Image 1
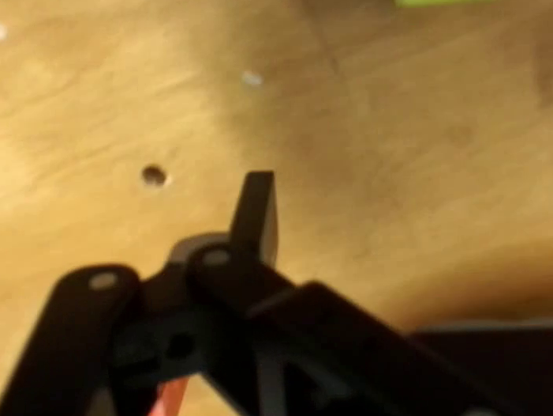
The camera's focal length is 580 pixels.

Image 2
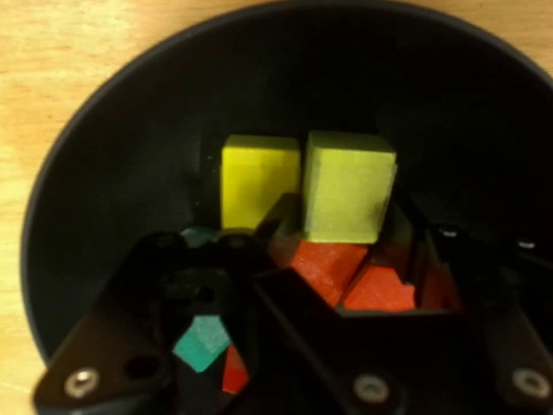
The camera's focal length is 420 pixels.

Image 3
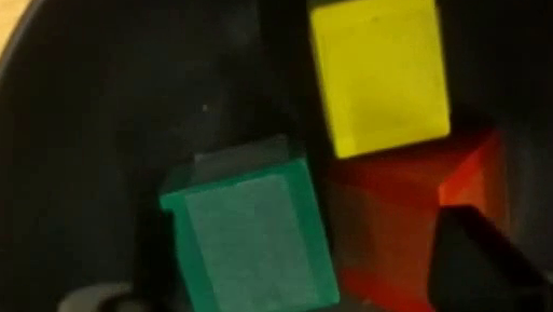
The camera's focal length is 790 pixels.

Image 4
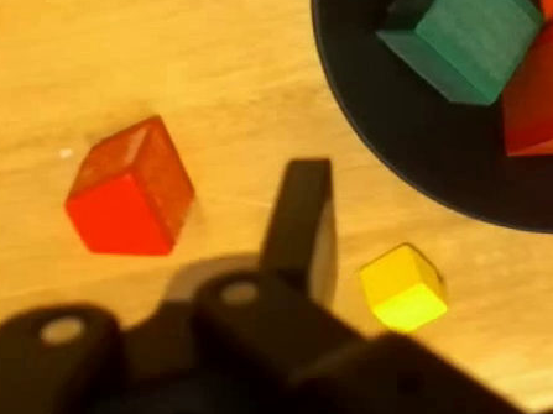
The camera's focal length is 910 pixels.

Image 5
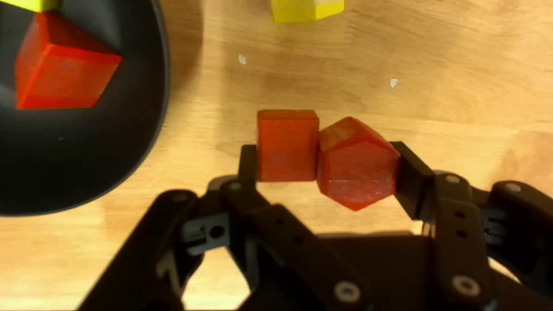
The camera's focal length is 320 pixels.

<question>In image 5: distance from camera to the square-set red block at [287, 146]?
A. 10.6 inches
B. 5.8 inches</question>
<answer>B</answer>
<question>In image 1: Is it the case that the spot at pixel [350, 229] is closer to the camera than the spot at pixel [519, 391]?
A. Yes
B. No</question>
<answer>B</answer>
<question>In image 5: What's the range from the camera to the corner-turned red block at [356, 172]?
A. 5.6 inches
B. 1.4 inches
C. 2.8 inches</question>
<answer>A</answer>
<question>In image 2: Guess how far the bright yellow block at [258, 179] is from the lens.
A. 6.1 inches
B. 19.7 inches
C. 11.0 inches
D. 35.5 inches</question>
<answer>A</answer>
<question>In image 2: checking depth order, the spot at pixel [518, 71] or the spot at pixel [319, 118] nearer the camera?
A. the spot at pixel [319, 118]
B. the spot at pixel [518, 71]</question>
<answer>B</answer>
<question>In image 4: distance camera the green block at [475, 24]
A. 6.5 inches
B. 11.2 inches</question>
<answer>B</answer>
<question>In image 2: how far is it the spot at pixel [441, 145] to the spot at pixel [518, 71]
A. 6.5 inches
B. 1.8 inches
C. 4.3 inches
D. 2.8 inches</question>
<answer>B</answer>
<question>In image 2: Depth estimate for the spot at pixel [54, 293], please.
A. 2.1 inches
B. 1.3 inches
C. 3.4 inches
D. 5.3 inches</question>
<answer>D</answer>
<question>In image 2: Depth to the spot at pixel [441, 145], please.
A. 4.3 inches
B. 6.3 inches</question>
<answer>B</answer>
